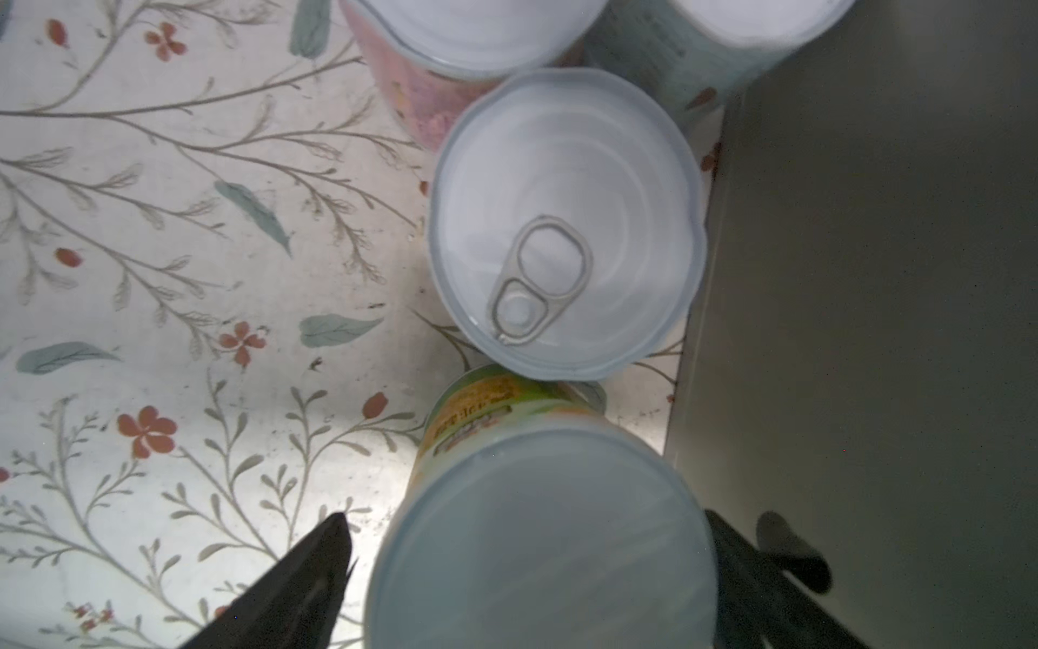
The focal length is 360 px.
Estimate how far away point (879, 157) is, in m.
0.100
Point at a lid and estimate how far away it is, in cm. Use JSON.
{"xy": [567, 237], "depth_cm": 9.6}
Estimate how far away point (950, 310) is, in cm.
8.2
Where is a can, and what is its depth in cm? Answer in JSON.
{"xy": [438, 61], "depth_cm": 9.1}
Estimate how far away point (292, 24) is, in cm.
13.6
